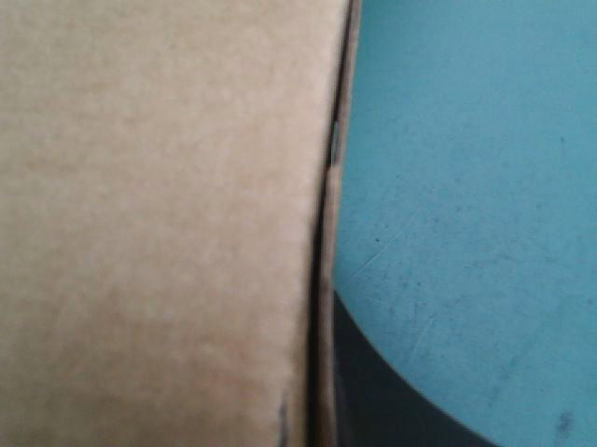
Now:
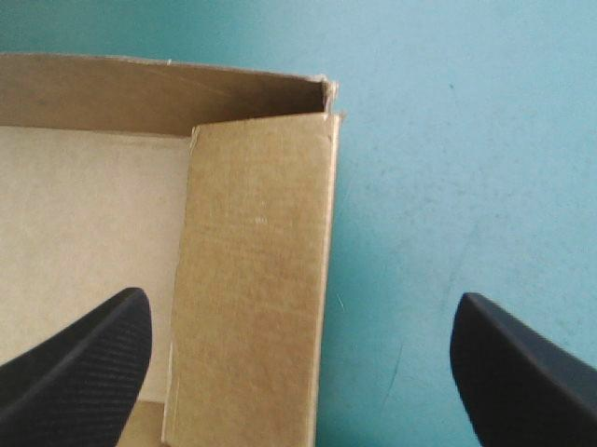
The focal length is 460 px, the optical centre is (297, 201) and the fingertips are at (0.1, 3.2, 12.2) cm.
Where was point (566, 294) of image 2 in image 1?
out of view
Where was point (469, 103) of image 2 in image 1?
[580, 163]
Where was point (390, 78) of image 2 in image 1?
[493, 113]
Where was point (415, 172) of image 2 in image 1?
[498, 220]
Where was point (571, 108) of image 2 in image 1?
out of view
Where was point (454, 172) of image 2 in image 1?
[546, 234]
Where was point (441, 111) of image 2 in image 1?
[545, 162]
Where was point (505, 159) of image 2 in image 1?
out of view
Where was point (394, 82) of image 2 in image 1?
[496, 118]
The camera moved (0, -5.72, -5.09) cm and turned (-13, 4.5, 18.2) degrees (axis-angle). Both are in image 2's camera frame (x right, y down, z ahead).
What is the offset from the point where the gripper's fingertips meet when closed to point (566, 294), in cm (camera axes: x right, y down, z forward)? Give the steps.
In image 1: out of view, so can't triangulate
Depth by eye ≈ 28.6 cm
Right of the camera = (x - centre x) * depth / focal length = (566 - 297) * 28.6 / 460 = 16.7 cm
Down from the camera = (y - centre y) * depth / focal length = (294 - 201) * 28.6 / 460 = 5.8 cm
Offset = (right, down, depth) - fingertips = (16.7, 5.8, 28.6) - (0.1, 3.2, 12.2) = (16.6, 2.6, 16.4) cm
Is that point where the fingertips would close? no
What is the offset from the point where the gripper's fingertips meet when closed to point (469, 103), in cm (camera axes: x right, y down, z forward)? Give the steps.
In image 1: (580, 163)
Lens distortion: small
Without the rotation = (580, 163) rotated by (13, -4.5, -18.2) degrees = (507, -25)
Shift in y = -25 - 103 = -128 px
Pixels from centre = -25 - 201 = -226 px
Depth = (focal length * move down - pixels from centre * move ahead) / shift = (460 * (-5.72) - (-226) * (-5.09)) / (-128) = (-2631.2 - 1150.34) / (-128) = -3781.54 / (-128) = 29.5 cm
Right of the camera = (x - centre x) * depth / focal length = (469 - 297) * 29.5 / 460 = 11.0 cm
Down from the camera = (y - centre y) * depth / focal length = (103 - 201) * 29.5 / 460 = -6.3 cm
Offset = (right, down, depth) - fingertips = (11.0, -6.3, 29.5) - (0.1, 3.2, 12.2) = (10.9, -9.5, 17.3) cm
Is that point where the fingertips would close? no
